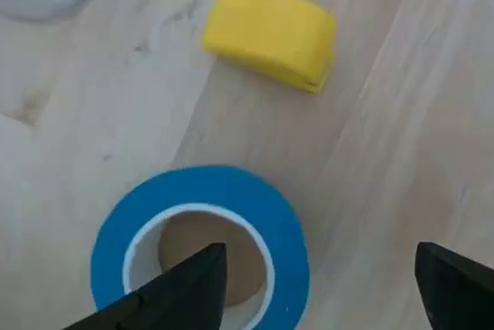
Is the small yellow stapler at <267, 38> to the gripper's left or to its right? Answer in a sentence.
In this image, the small yellow stapler at <267, 38> sits on the gripper's left.
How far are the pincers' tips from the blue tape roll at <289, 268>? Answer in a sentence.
Distance from the claw tips to the blue tape roll at <289, 268> is estimated at 0.5 inches.
